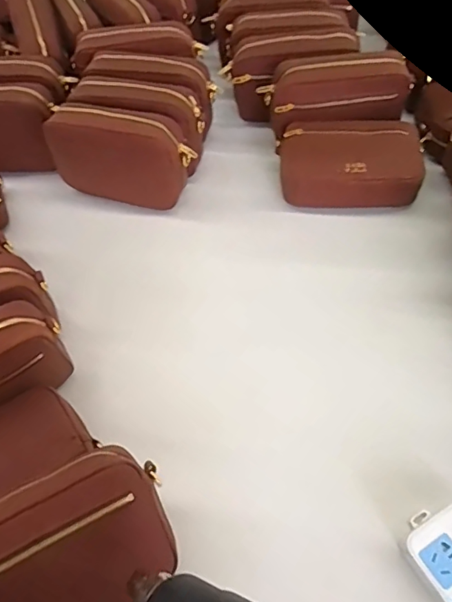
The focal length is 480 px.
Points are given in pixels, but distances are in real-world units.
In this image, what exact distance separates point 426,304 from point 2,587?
0.52 m

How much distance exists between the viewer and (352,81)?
644 millimetres

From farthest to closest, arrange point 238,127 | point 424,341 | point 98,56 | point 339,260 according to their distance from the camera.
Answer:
point 238,127
point 98,56
point 339,260
point 424,341

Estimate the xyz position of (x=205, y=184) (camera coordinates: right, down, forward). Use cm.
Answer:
(-3.1, -17.6, 72.1)

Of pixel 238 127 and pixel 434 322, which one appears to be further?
pixel 238 127

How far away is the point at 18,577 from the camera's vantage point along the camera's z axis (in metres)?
0.38

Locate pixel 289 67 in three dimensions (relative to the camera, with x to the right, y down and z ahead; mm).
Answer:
(86, -320, 656)

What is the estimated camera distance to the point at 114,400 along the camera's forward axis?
0.56m

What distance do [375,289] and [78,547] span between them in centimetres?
43.0

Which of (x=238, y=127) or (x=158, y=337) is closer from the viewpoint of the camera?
(x=158, y=337)

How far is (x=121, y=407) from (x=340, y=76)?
514 millimetres

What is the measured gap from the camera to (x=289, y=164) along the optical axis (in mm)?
670

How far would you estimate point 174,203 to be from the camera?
685mm

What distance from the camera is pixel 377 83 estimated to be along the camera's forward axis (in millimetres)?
647

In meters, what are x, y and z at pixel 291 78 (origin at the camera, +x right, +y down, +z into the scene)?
(0.090, -0.307, 0.658)

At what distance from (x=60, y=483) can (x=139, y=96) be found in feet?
1.66

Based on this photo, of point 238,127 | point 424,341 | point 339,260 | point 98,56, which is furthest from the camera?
point 238,127

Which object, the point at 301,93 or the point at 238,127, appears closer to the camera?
the point at 301,93

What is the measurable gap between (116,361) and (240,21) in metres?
0.55

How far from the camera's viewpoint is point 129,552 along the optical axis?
1.315ft

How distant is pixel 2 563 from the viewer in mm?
373

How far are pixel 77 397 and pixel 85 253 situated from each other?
21.3 cm

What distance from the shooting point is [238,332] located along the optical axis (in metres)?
0.60
